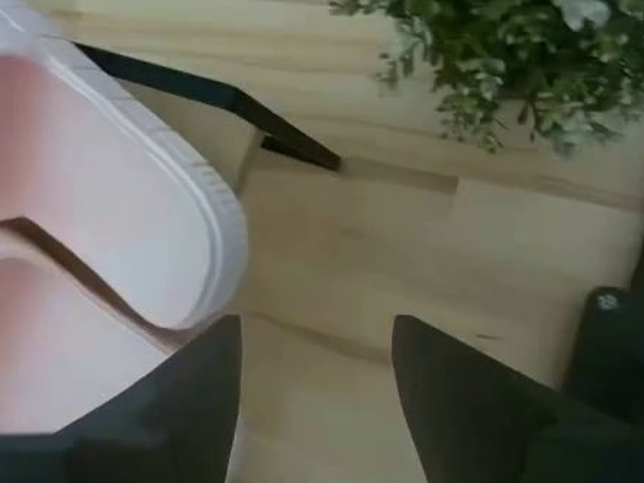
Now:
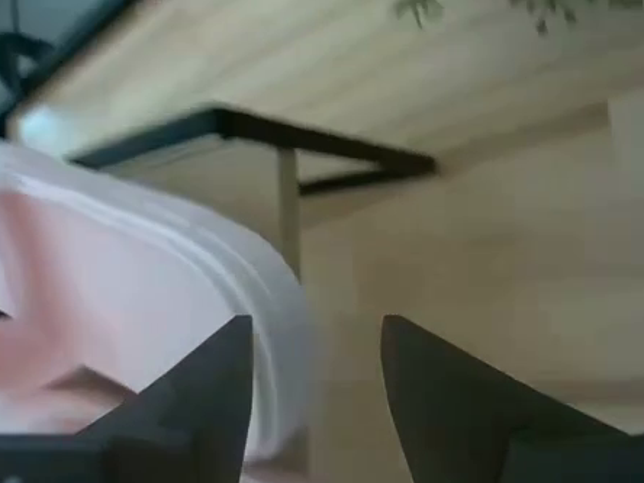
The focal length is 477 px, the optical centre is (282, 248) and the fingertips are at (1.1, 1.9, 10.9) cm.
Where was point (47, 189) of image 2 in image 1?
[72, 78]
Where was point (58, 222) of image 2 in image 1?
[65, 106]
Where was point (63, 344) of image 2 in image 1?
[11, 195]
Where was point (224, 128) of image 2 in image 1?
[233, 104]
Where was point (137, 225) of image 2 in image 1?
[146, 144]
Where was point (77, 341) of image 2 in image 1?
[26, 198]
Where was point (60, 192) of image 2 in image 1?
[84, 86]
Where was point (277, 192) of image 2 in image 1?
[242, 159]
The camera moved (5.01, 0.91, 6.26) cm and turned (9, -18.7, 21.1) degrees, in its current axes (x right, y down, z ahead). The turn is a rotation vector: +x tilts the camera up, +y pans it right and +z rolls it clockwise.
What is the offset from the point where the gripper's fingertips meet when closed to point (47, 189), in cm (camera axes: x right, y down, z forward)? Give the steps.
In image 1: (72, 78)
Lens distortion: small
With the camera's turn undone = (72, 78) rotated by (-9, 18.7, -21.1) degrees = (213, 218)
Shift in x = 213 - 47 = 166 px
Pixels from centre = 213 - 282 = -69 px
Depth = (focal length × move right - pixels from centre × move ahead) / shift = (477 × 5.01 - (-69) × 6.26) / 166 = (2389.77 - (-431.94)) / 166 = 2821.71 / 166 = 17.0 cm
Right of the camera = (x - centre x) × depth / focal length = (47 - 282) × 17.0 / 477 = -8.4 cm
Down from the camera = (y - centre y) × depth / focal length = (189 - 248) × 17.0 / 477 = -2.1 cm
Offset = (right, down, depth) - fingertips = (-8.4, -2.1, 17.0) - (1.1, 1.9, 10.9) = (-9.5, -4.0, 6.1) cm
Between the fingers? no
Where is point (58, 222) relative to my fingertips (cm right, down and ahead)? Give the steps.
In image 1: (65, 106)
Lens distortion: small
With the camera's turn undone = (65, 106) rotated by (-9, 18.7, -21.1) degrees = (215, 243)
Shift in x = 215 - 58 = 157 px
Pixels from centre = 215 - 282 = -67 px
Depth = (focal length × move right - pixels from centre × move ahead) / shift = (477 × 5.01 - (-67) × 6.26) / 157 = (2389.77 - (-419.42)) / 157 = 2809.19 / 157 = 17.9 cm
Right of the camera = (x - centre x) × depth / focal length = (58 - 282) × 17.9 / 477 = -8.4 cm
Down from the camera = (y - centre y) × depth / focal length = (222 - 248) × 17.9 / 477 = -1.0 cm
Offset = (right, down, depth) - fingertips = (-8.4, -1.0, 17.9) - (1.1, 1.9, 10.9) = (-9.5, -2.9, 7.0) cm
Between the fingers? no
